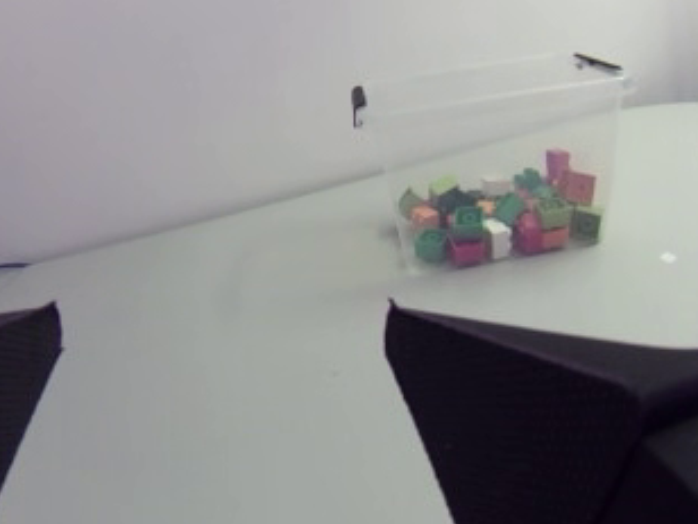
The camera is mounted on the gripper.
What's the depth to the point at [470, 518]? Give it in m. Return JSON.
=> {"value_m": 0.080}
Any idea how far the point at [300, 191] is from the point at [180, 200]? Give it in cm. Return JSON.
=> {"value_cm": 19.2}
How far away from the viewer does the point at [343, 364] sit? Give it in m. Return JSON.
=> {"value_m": 0.435}
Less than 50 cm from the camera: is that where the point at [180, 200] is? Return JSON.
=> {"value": false}
